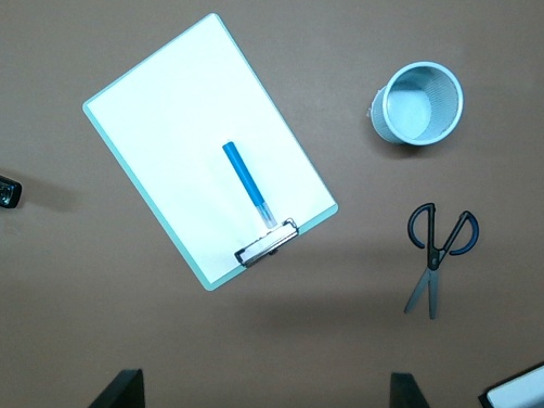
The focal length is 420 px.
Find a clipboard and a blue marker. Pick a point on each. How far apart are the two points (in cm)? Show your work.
Clipboard: pixel (193, 98), depth ≈ 56.1 cm
Blue marker: pixel (232, 152), depth ≈ 55.4 cm
Offset across the image ≈ 9.2 cm
Depth offset = 56.1 − 55.4 = 0.7 cm
Straight-line distance = √(offset across the image² + depth offset²) = √(9.2² + 0.7²) = 9.2 cm
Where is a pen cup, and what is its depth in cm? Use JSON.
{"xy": [417, 110], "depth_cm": 55.1}
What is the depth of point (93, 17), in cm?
55.2
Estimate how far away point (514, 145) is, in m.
0.563
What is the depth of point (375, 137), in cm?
56.5
